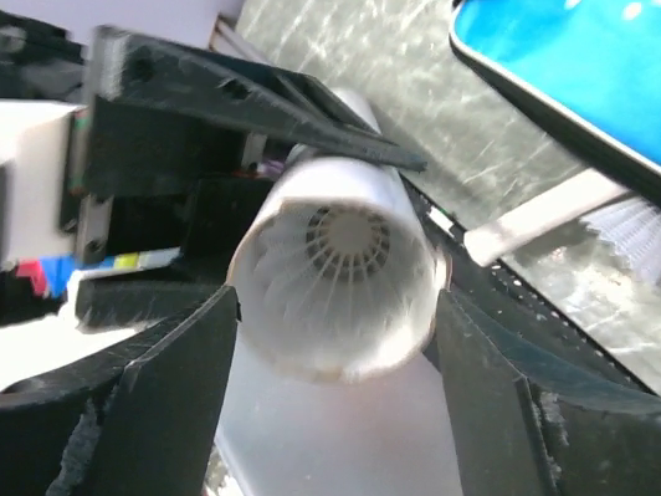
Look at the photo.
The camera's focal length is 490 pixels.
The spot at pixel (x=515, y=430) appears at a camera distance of 76 millimeters.
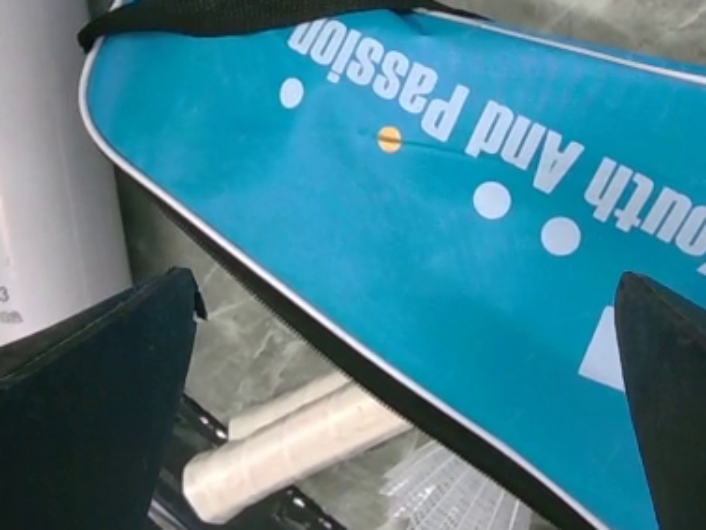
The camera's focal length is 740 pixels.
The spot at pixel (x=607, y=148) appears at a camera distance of 209 millimeters.
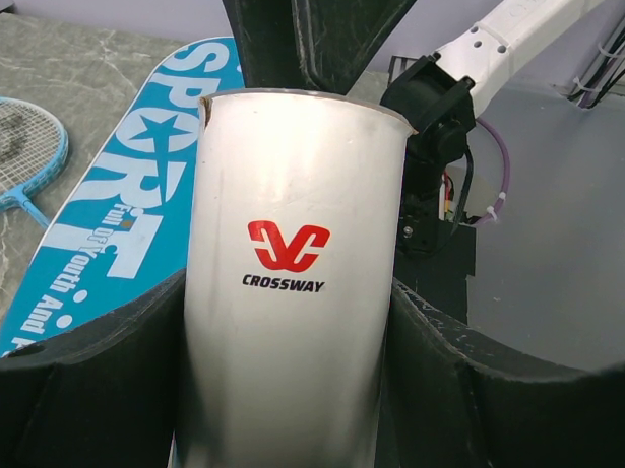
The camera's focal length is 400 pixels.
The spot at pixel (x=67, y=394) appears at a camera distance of 67 millimeters.
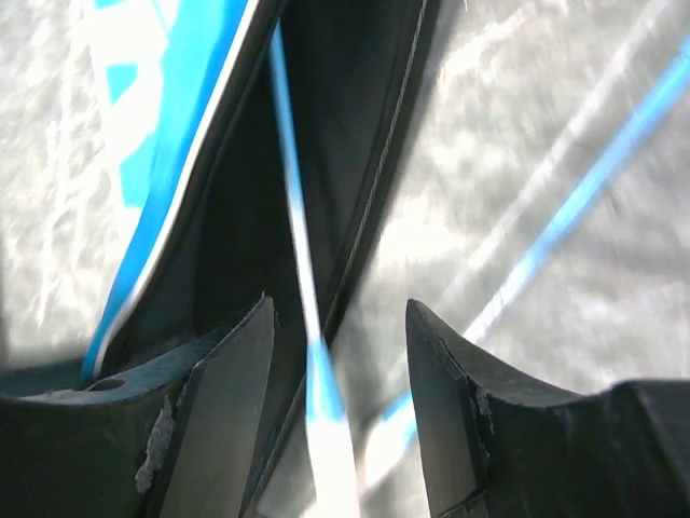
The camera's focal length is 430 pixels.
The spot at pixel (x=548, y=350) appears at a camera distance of 225 millimeters.
